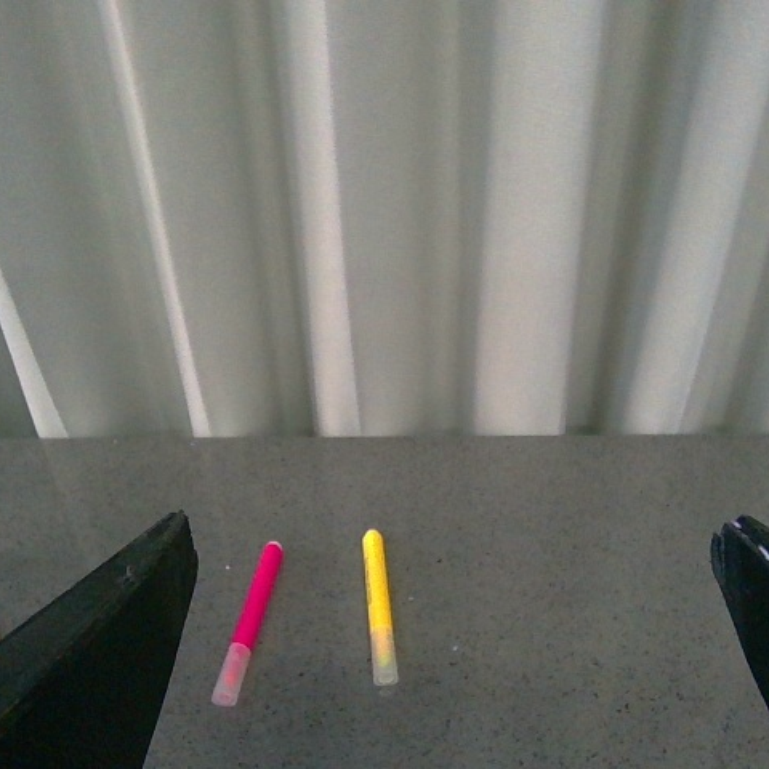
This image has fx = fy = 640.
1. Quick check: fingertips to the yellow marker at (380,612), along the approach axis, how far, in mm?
230
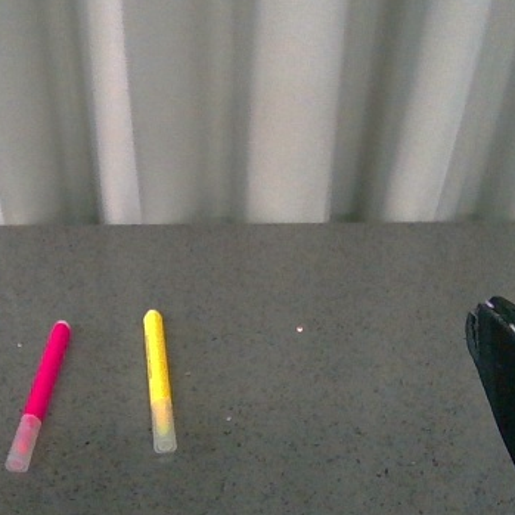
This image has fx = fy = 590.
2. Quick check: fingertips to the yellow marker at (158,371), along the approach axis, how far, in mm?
244
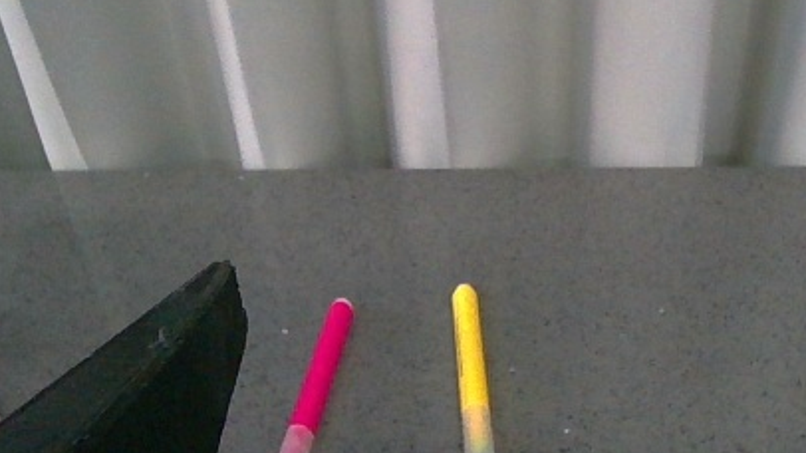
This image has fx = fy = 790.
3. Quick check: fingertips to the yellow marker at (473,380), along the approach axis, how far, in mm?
235
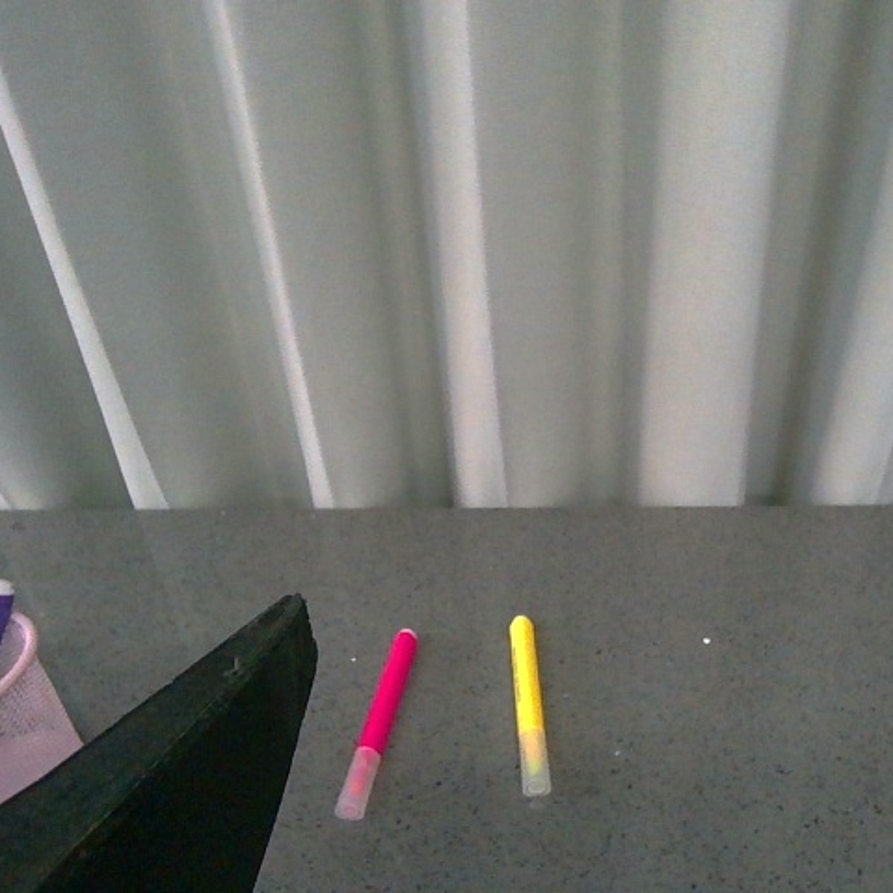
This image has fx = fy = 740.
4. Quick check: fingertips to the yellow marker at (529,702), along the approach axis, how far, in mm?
236
